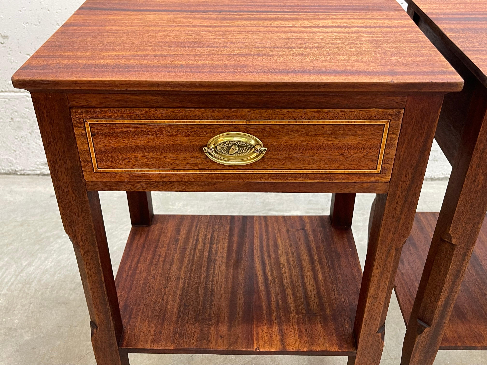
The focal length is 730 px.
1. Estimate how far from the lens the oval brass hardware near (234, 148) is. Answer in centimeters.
about 81.1 centimeters
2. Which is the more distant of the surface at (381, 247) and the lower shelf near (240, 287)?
the lower shelf near (240, 287)
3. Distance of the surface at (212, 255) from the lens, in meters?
about 1.192 meters
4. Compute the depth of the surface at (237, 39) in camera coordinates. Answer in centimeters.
about 85.6 centimeters
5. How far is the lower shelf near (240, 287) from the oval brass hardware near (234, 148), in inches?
about 14.6 inches
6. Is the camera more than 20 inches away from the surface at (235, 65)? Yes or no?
yes
